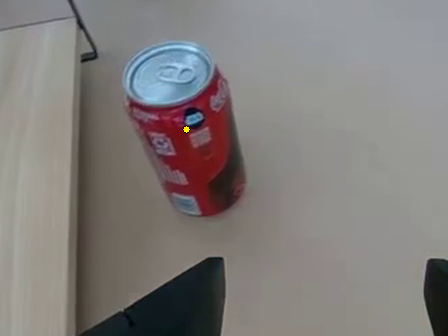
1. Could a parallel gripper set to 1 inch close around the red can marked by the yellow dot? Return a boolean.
false
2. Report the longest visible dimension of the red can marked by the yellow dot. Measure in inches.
~4.8 inches
